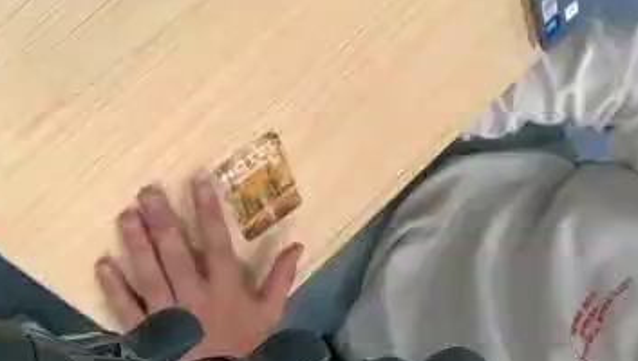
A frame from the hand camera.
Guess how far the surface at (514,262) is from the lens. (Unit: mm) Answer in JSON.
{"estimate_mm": 736}
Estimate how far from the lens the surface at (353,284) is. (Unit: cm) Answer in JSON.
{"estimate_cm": 87.7}
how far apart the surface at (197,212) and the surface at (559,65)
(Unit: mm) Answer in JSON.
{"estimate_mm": 390}
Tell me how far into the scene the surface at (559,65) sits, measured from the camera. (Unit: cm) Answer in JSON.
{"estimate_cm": 73.9}
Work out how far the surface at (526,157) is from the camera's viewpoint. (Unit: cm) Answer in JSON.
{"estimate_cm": 80.9}
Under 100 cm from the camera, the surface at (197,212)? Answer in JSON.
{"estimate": true}
